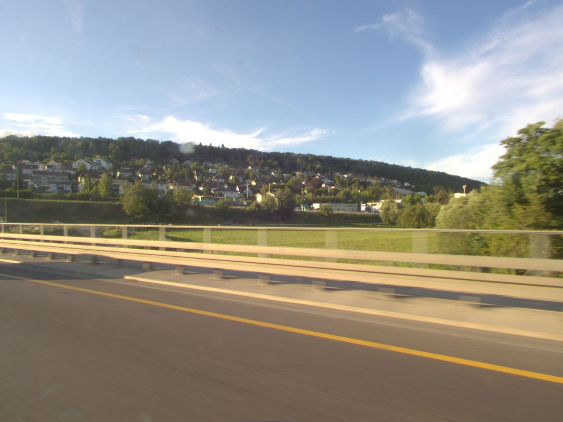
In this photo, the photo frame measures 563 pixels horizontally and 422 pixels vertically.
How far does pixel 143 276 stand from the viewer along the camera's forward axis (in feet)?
28.8

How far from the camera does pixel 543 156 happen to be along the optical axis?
1545 inches

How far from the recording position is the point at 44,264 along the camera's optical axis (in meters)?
11.0

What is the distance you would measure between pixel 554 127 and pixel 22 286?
50.0 metres

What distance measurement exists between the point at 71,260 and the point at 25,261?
5.80 feet

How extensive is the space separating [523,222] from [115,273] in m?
33.0

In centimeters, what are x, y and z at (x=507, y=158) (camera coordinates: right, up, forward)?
(2538, 569, 3978)

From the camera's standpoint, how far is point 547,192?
3328cm

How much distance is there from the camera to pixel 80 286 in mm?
7733

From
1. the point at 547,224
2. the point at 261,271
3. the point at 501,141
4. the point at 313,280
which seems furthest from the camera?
the point at 501,141

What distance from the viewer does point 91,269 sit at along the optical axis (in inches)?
388

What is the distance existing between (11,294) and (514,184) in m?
40.5

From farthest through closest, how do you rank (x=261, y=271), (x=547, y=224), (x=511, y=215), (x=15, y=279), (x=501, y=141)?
1. (x=501, y=141)
2. (x=511, y=215)
3. (x=547, y=224)
4. (x=15, y=279)
5. (x=261, y=271)

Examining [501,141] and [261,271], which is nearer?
[261,271]

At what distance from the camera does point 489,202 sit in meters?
38.7

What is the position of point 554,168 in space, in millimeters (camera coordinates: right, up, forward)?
(26900, 4059, 35131)

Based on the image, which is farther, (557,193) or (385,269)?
(557,193)

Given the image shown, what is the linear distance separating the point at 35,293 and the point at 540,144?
147 feet

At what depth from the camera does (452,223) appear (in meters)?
44.0

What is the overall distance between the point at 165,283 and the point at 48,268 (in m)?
5.27

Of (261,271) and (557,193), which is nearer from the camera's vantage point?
(261,271)

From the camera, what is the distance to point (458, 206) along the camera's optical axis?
43477 mm

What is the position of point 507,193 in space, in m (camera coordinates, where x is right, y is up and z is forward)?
(22.03, 1.61, 34.48)
